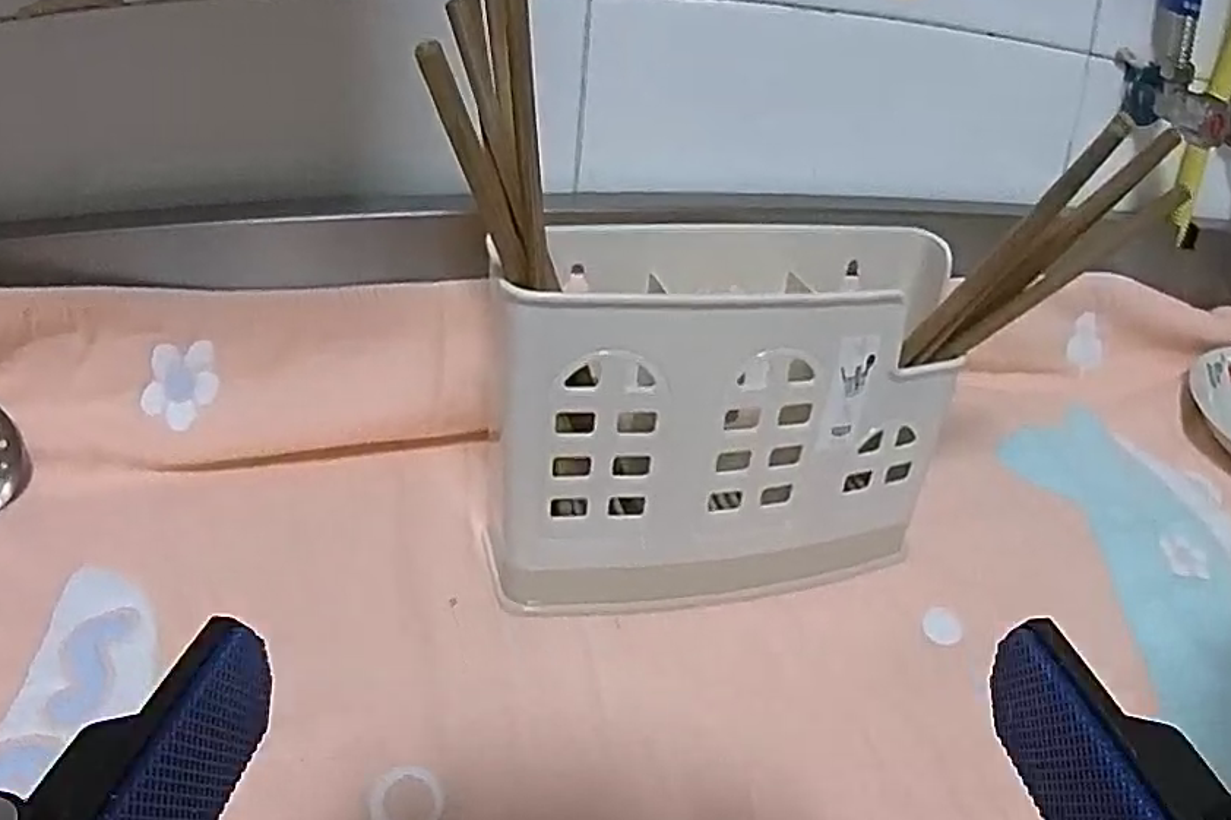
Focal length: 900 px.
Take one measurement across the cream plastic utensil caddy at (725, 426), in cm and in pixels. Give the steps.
Physical size: about 15.5 cm
Opposite edges: (725, 225), (725, 595)
Size in pixels = 595 - 225 = 370 px
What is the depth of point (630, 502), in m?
0.342
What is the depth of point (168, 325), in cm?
40.5
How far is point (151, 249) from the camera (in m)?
0.393
